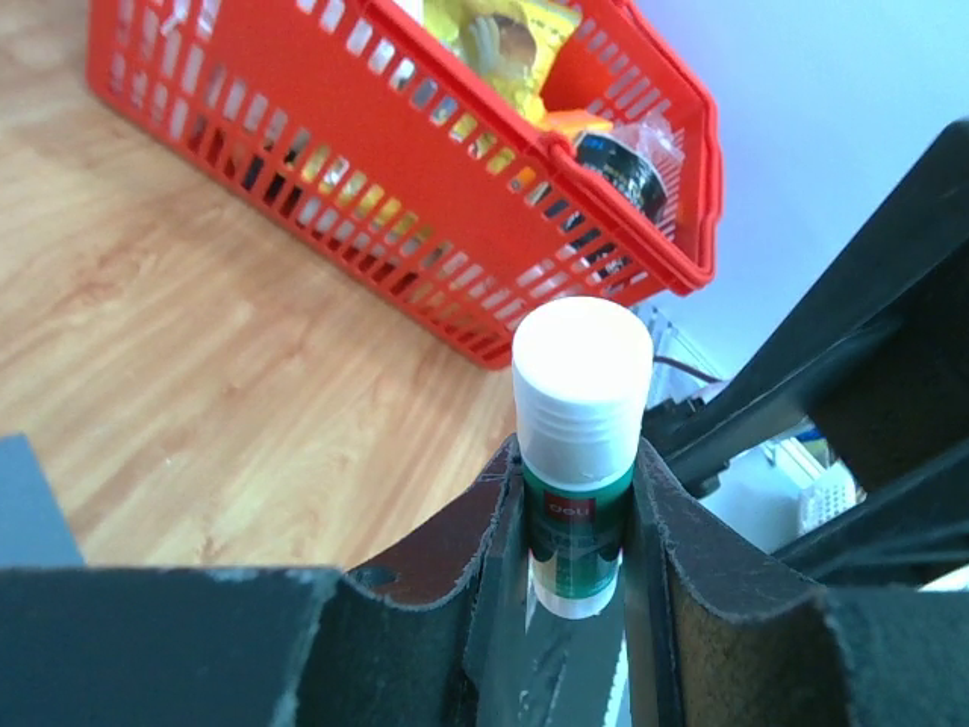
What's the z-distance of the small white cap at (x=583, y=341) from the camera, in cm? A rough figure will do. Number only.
9

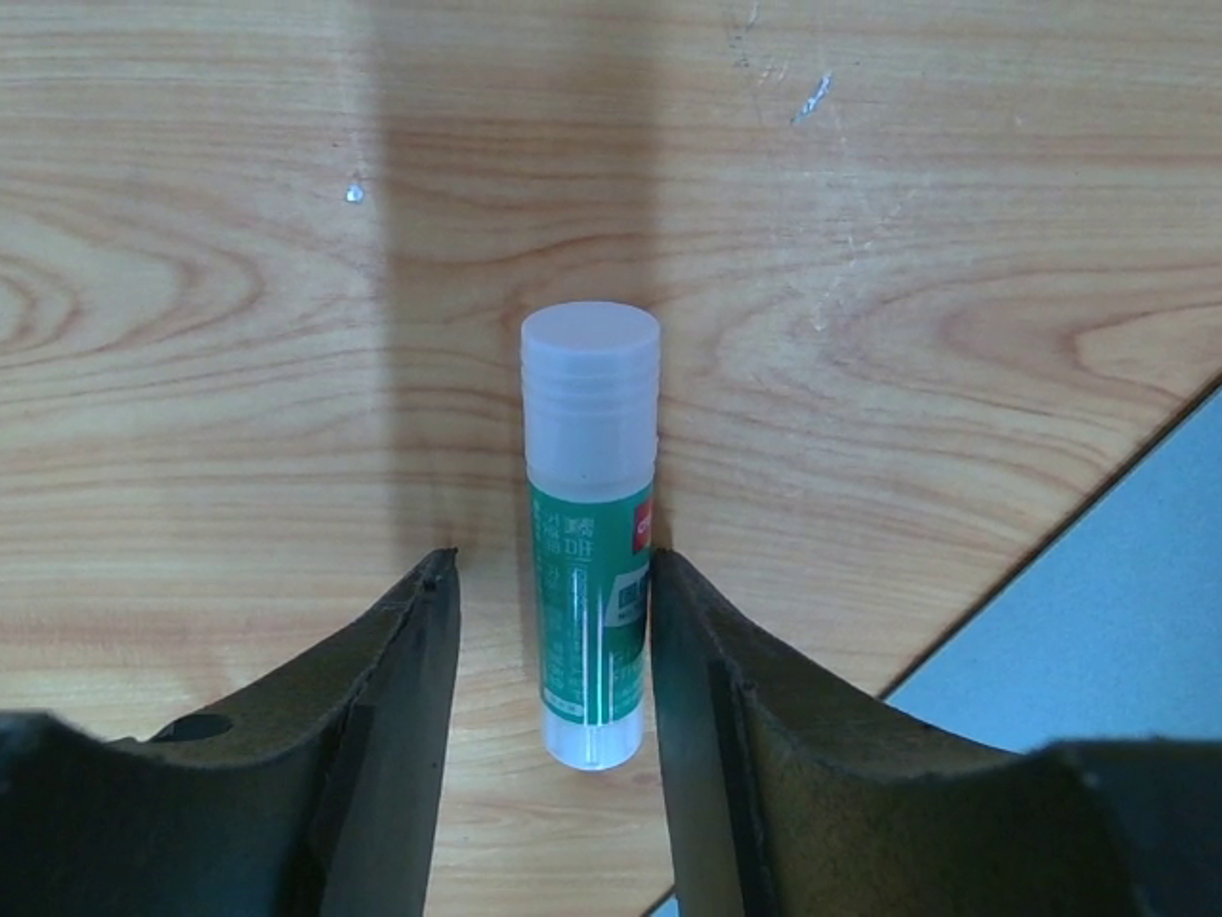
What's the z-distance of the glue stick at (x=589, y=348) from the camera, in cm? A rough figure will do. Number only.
11

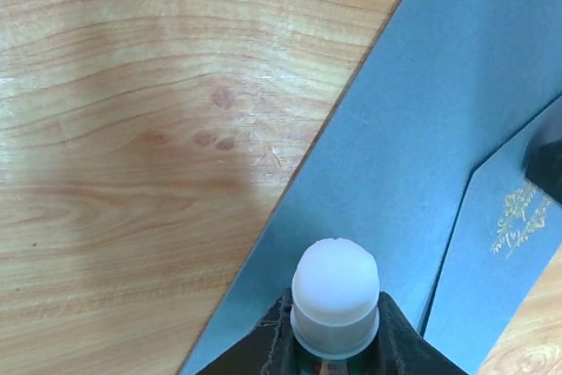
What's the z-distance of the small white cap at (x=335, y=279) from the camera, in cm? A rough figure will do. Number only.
10

